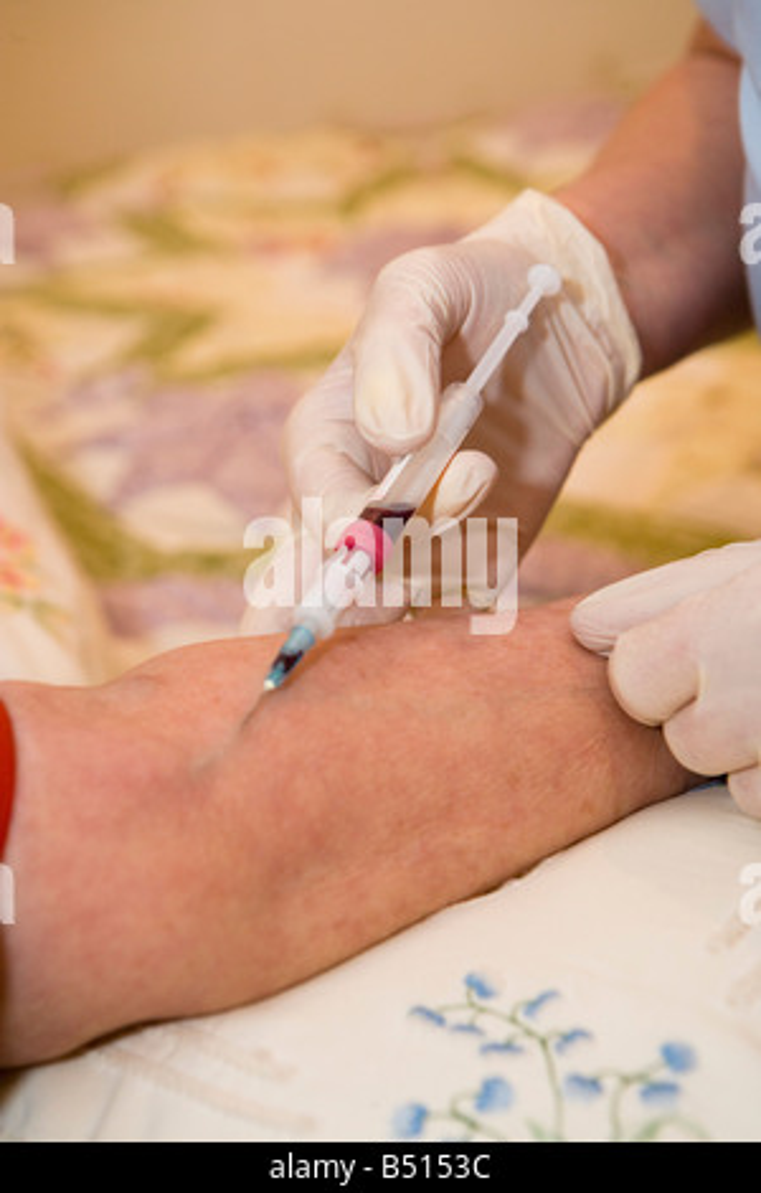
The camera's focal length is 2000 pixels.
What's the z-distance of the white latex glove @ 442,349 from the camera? Around 0.65 meters.
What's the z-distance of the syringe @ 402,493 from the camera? Around 0.58 meters.
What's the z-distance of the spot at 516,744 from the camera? Around 0.56 meters.
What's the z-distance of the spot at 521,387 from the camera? Around 0.68 meters.
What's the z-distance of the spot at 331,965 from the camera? Around 0.53 meters.
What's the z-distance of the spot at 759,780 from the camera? Around 0.55 meters.
